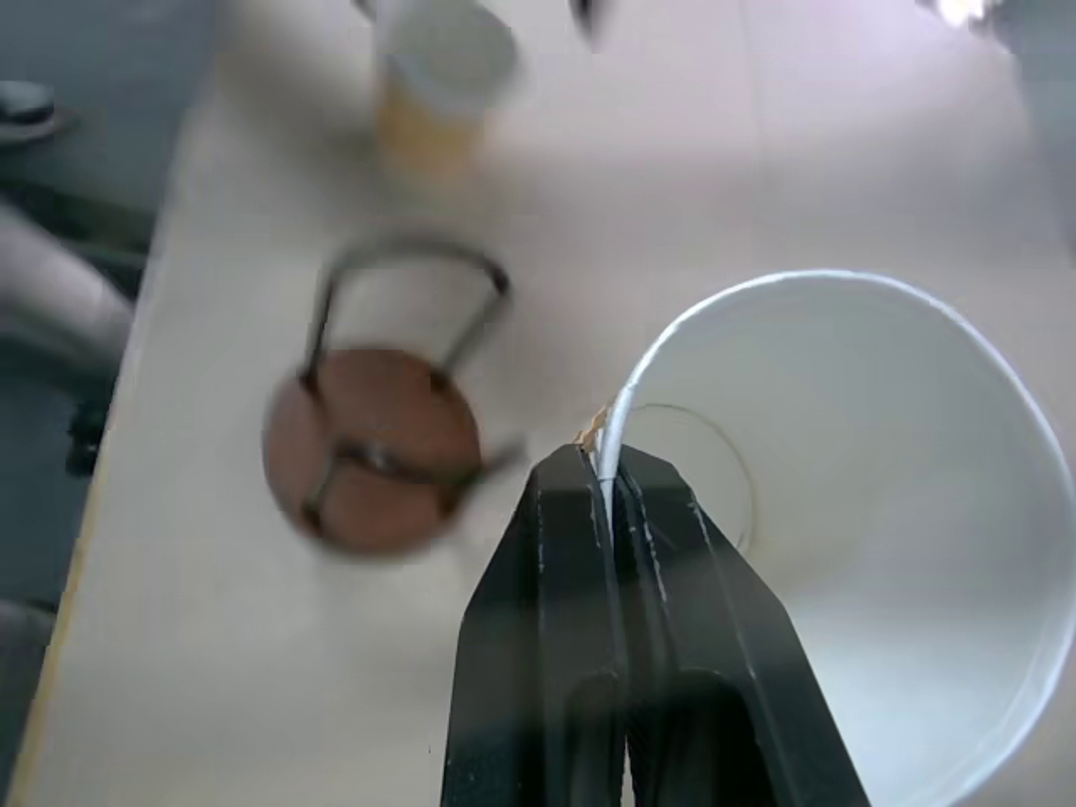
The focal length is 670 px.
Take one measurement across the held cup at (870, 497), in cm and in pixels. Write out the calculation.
Physical size ≈ 7.2 cm
Edge pixels: (708, 298), (1043, 710)
Apparent size = √((1043 - 708)² + (710 - 298)²) = 531 px
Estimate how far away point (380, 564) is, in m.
0.31
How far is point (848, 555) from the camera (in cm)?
13.2
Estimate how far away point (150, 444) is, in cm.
29.1
